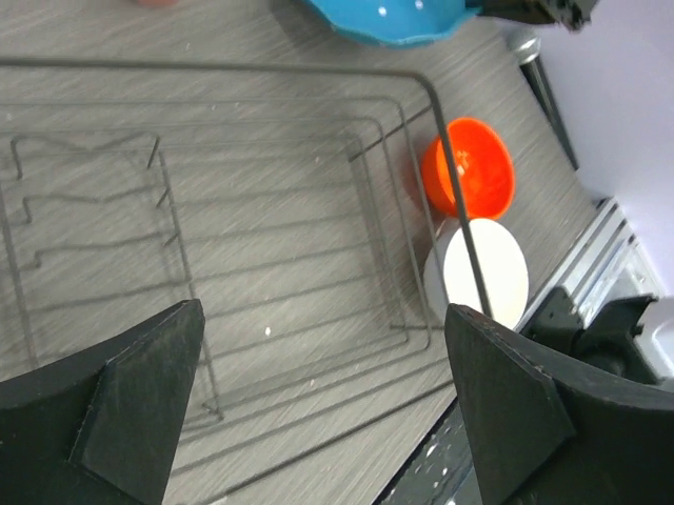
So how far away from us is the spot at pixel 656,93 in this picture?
That's 58.9 centimetres.
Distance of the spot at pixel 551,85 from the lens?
Roughly 67.0 centimetres.
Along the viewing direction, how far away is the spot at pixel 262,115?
42.5 centimetres or so.
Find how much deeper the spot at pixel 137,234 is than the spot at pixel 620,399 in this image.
Just about 28.5 centimetres.
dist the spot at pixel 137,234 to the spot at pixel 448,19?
Looks like 33.7 centimetres.
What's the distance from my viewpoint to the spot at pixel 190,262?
Close to 37.0 centimetres.
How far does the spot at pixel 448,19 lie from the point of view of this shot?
Depth: 42.4 centimetres.
